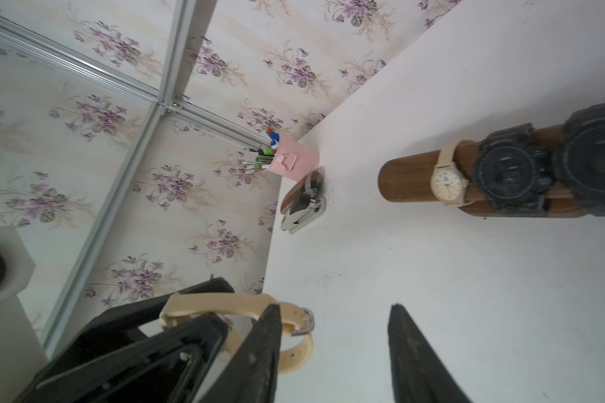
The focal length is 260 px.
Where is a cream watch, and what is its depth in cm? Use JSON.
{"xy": [448, 183], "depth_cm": 24.1}
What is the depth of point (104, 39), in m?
0.600
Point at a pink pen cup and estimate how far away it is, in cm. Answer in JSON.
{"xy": [295, 161], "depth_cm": 62.6}
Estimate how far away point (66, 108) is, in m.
0.612
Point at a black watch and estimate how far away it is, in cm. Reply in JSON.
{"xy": [512, 177], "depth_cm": 19.6}
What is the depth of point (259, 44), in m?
0.594
